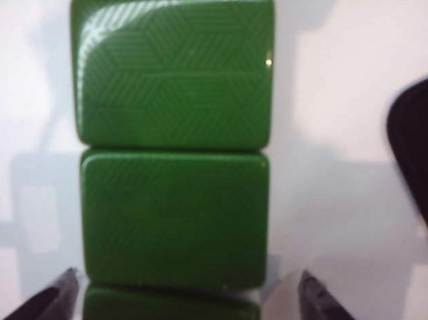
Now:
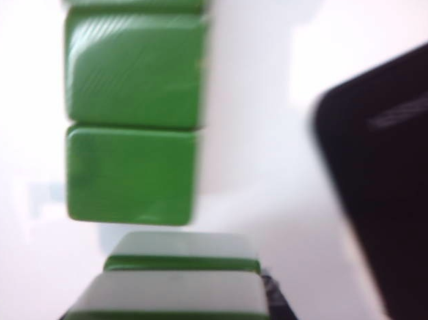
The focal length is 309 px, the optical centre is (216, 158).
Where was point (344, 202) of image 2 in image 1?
out of view
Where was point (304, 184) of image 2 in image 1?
[385, 207]
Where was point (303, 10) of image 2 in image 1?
out of view
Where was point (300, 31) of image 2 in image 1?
[384, 10]
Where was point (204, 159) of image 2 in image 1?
hidden
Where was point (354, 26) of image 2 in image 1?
out of view
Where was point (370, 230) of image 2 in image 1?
out of view
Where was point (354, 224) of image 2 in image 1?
out of view
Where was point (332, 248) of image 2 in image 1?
[418, 285]
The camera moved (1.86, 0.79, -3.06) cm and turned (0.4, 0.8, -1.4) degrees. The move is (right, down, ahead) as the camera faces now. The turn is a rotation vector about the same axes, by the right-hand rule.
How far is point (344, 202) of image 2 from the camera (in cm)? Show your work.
In image 1: out of view, so can't triangulate
Depth by eye: about 14.4 cm
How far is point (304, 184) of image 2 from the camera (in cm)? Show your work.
In image 1: (385, 207)
Lens distortion: small
Without the rotation = (385, 207) rotated by (-0.4, -0.8, 1.4) degrees = (378, 213)
Parallax in x = 378 - 304 = 74 px
Pixels from centre = 378 - 216 = 162 px
Depth = (focal length * move right - pixels from centre * move ahead) / parallax = (309 * 1.86 - 162 * (-3.06)) / 74 = (574.74 - (-495.72)) / 74 = 1070.46 / 74 = 14.5 cm
